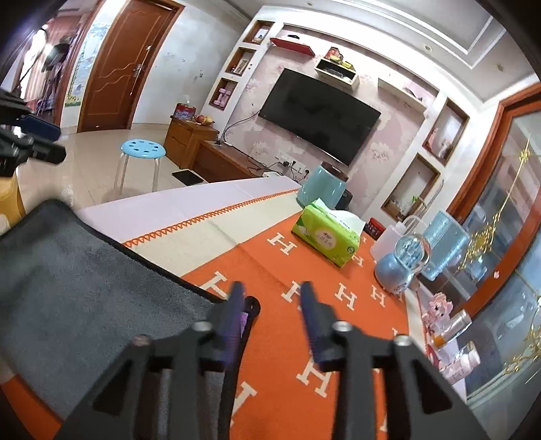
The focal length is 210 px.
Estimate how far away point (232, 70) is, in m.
1.96
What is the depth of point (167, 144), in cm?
210.4
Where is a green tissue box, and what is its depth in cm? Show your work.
Position in the image: (320, 225)
Endpoints: (304, 209), (357, 249)
Span in pixels = √((357 - 304)² + (249 - 209)²) = 66 px
Actual span ≈ 13.4 cm
Distance from the camera = focal length × actual span / span in pixels = 210 × 13.4 / 66 = 42.6 cm
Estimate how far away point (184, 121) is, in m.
1.89
